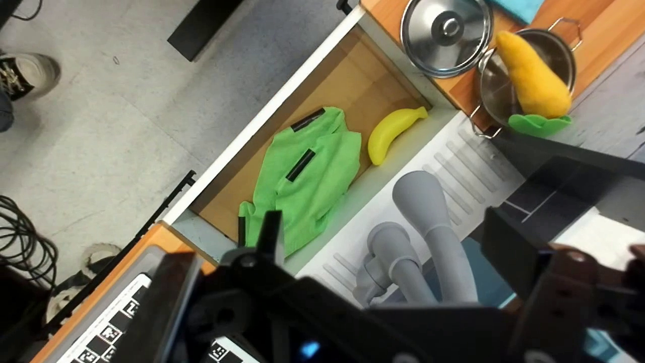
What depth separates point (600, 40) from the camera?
407 mm

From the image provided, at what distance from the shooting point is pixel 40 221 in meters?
0.996

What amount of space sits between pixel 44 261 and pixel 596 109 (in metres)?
1.259

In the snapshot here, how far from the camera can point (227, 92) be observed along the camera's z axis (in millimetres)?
945

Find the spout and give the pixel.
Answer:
(424, 202)

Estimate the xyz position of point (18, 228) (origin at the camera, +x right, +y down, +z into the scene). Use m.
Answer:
(-0.810, 0.124, 0.986)

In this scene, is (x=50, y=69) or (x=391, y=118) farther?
(x=50, y=69)

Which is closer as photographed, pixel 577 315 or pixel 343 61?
pixel 577 315

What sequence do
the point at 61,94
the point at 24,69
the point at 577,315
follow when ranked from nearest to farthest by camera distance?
the point at 577,315 < the point at 24,69 < the point at 61,94

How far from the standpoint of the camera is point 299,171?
49.3 centimetres

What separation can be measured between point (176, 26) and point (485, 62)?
0.773 meters

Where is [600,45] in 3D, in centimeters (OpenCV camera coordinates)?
(30.7, -15.1, 40.9)

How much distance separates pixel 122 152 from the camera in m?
0.966

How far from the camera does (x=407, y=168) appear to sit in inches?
17.06

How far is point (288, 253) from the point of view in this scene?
0.510 meters

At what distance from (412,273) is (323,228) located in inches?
6.33

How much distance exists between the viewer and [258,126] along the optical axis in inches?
16.70

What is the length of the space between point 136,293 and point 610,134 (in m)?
0.504
